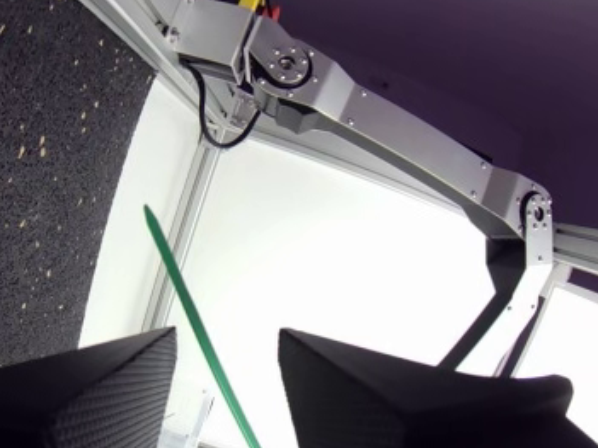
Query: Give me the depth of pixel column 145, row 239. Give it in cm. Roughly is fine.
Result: Estimated at 55 centimetres.
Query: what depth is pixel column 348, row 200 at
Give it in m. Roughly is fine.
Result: Around 0.75 metres.
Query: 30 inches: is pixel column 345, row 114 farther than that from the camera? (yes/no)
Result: No
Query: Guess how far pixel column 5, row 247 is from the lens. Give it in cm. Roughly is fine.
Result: Estimated at 19 centimetres.
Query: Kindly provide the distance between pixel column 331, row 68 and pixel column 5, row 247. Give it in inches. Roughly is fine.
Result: Roughly 11 inches in a straight line.
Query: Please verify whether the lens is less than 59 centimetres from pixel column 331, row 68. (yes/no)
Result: Yes
